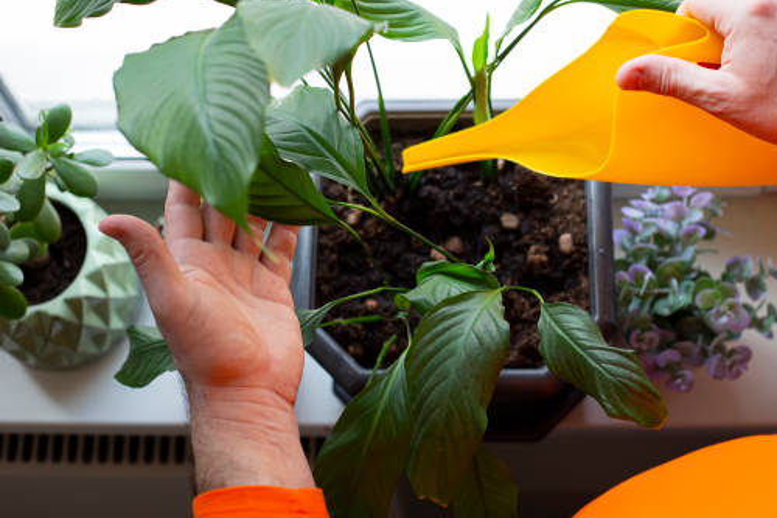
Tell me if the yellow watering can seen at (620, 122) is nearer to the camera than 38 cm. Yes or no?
No

